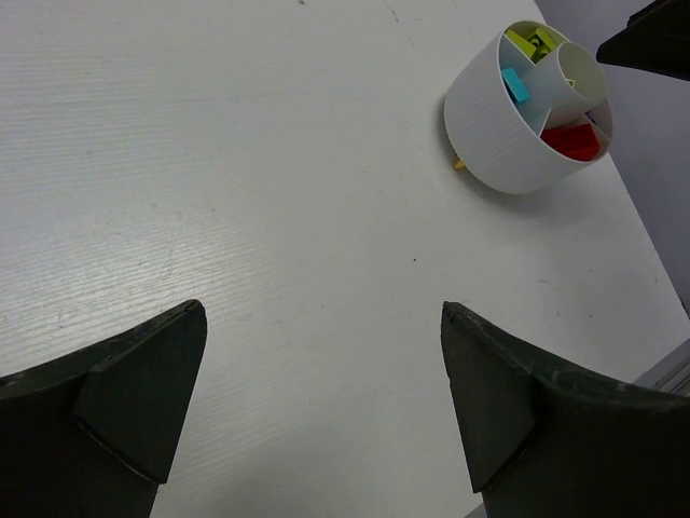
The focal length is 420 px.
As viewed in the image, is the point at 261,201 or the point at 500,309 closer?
the point at 261,201

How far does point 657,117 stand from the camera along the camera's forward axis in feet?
1.836

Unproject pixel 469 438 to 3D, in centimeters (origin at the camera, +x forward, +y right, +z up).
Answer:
(11.7, 3.7, -4.9)

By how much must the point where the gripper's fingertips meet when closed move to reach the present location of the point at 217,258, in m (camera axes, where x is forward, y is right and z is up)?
(0.157, -0.081, 0.020)

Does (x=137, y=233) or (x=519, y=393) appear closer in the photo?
(x=519, y=393)

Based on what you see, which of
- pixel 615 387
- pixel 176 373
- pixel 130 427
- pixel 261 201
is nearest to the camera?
pixel 615 387

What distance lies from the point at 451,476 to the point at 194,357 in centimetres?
28.2

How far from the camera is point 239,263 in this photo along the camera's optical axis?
313 millimetres

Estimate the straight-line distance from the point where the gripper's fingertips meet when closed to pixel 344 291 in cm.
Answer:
19.4

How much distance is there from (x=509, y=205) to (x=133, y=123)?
1.207ft

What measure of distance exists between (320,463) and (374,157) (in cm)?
26.3

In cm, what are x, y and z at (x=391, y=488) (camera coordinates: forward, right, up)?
(31.6, 4.1, -16.9)

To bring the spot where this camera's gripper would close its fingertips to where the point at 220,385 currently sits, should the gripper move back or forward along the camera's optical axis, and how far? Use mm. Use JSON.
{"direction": "forward", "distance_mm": 135}

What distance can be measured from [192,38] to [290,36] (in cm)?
9.2

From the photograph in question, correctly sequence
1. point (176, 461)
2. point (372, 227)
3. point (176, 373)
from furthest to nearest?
1. point (372, 227)
2. point (176, 461)
3. point (176, 373)

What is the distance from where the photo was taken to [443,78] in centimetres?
46.6

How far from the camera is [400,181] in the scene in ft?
1.307

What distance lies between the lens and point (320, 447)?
30.2 centimetres

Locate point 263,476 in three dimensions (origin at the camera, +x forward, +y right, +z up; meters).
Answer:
(0.281, -0.049, -0.142)

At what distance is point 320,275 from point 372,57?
241 millimetres

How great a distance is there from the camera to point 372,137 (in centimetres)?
39.9

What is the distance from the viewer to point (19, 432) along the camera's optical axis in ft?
0.207

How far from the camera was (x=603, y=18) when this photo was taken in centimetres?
58.3

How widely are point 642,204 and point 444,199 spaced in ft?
1.239

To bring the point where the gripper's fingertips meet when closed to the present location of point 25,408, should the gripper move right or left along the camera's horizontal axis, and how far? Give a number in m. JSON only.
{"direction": "left", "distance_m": 0.042}

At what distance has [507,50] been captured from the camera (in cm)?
37.6

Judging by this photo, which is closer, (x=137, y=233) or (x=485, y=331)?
(x=485, y=331)
